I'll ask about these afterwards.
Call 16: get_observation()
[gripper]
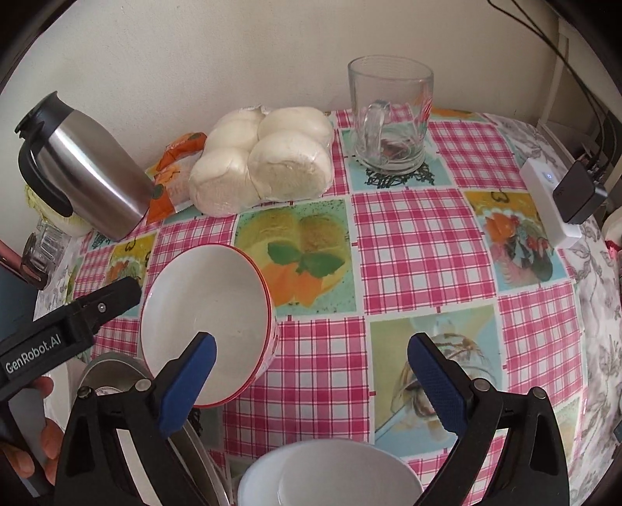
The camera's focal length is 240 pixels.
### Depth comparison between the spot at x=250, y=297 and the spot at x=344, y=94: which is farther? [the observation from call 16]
spot at x=344, y=94

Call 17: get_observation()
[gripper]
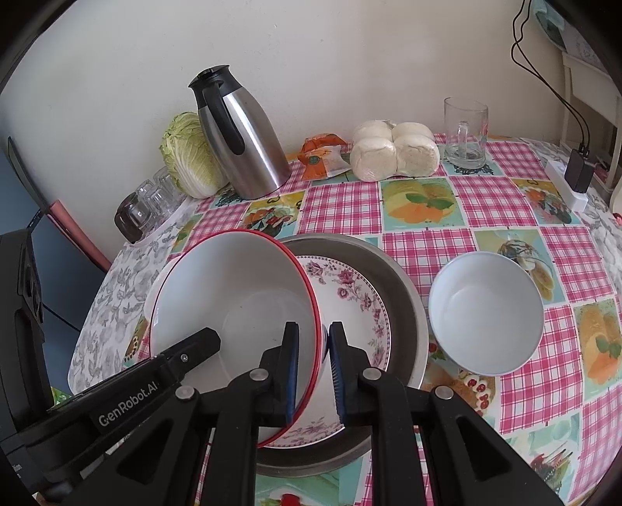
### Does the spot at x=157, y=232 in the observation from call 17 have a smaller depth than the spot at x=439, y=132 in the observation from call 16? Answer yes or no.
no

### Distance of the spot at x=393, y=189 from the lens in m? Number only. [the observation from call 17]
0.342

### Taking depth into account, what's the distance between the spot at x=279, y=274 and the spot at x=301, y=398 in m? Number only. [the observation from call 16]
0.107

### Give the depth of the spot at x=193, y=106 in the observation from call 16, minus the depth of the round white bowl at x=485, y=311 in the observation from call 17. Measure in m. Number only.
0.127

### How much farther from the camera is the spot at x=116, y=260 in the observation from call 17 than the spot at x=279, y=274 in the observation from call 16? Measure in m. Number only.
0.345

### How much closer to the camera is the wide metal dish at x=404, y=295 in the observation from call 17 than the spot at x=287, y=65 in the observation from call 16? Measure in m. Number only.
0.079

